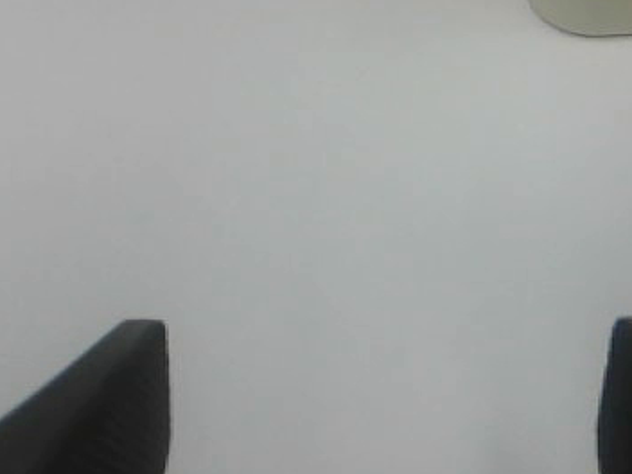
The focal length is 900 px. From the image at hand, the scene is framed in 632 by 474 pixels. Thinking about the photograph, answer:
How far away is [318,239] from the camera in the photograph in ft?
1.164

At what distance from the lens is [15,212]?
0.369 meters

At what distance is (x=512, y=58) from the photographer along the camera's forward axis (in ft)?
1.269

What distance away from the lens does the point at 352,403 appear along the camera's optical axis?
32.6 cm

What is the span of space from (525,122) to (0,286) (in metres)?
0.217

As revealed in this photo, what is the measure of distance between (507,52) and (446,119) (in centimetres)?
4.6

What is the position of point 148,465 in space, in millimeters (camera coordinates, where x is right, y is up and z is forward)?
(-20, -27, 114)

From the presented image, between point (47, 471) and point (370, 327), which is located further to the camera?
point (370, 327)

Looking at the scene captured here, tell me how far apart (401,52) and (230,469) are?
0.188 m

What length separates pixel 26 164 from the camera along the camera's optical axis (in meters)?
0.379

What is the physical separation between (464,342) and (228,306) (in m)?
0.089

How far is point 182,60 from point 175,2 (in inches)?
1.34

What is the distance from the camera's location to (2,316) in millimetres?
350

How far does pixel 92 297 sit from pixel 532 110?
0.193 metres

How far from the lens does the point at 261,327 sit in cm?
34.1

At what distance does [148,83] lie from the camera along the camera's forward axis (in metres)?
0.393

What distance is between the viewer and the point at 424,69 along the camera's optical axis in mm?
387

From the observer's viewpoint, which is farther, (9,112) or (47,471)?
(9,112)

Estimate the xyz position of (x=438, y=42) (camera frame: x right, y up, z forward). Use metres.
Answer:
(0.055, 0.087, 0.393)

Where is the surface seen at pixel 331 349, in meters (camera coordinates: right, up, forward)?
(0.006, -0.041, 0.335)

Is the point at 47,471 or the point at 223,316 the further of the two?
the point at 223,316
